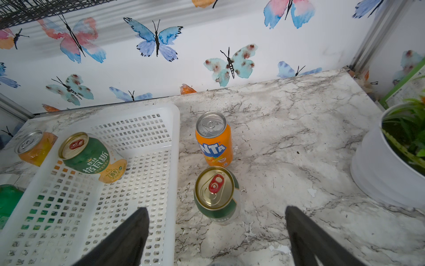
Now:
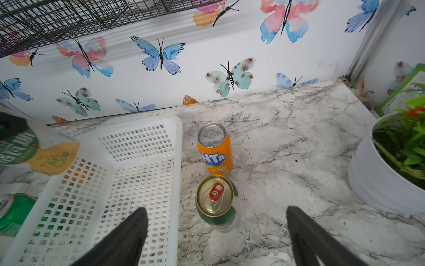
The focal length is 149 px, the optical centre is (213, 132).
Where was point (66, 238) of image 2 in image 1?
[59, 230]
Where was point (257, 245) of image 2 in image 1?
[257, 238]
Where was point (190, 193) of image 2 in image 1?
[188, 185]
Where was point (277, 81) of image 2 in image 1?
[279, 70]
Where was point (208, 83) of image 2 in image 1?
[207, 71]
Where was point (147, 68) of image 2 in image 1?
[142, 54]
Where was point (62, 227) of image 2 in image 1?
[53, 220]
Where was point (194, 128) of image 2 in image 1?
[191, 118]
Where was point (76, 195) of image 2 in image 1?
[68, 186]
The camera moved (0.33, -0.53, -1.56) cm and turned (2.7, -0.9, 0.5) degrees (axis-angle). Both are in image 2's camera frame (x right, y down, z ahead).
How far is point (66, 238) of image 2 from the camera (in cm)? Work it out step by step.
Match in image 1: (59, 230)
Lens distortion: small, but non-square pixels can throw off triangulation
Depth by eye ≈ 27.5 cm
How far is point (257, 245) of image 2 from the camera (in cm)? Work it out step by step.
Match in image 1: (257, 238)
Lens distortion: small, but non-square pixels can throw off triangulation
Depth by eye ≈ 25.8 cm
